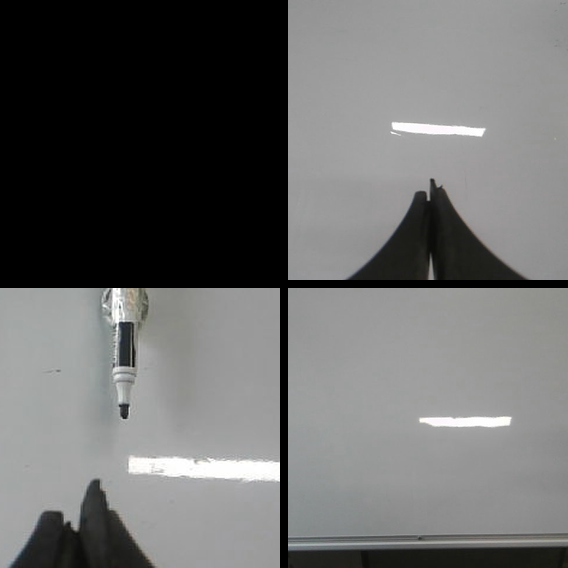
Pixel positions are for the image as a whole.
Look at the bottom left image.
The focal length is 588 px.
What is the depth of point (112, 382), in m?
0.373
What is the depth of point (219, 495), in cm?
36.3
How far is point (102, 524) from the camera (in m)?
0.111
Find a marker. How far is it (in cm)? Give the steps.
Location: (125, 312)
Edge pixels: (102, 311), (147, 311)
Size in the image = 147 - 102 = 45 px
Real size ≈ 2.8 cm
Depth = focal length · real size / size in the image = 588 · 2.8 / 45 = 36.6 cm
